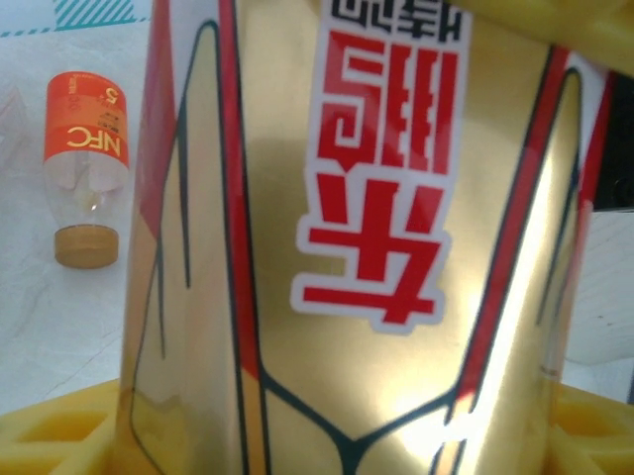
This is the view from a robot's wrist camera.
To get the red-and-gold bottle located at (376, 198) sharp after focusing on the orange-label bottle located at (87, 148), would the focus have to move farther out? no
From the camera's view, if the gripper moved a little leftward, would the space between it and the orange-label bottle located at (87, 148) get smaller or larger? smaller
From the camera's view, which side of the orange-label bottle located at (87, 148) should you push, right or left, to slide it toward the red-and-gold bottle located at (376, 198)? left
